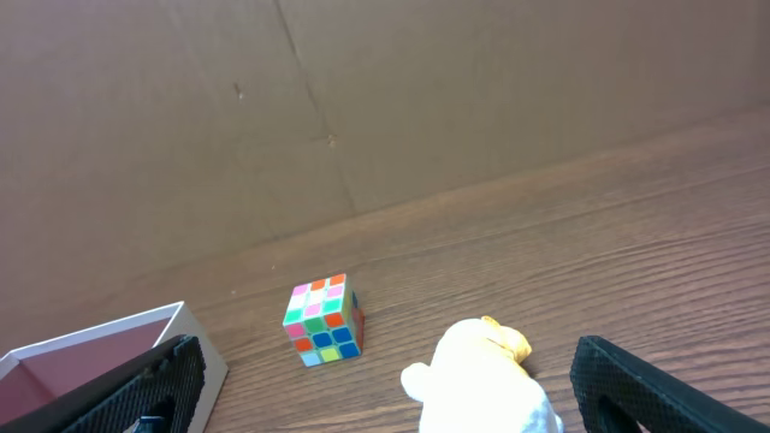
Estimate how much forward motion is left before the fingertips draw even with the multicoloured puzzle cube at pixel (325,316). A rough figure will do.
about 20 cm
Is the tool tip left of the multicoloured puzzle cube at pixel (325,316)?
nope
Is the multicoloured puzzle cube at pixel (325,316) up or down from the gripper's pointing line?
down
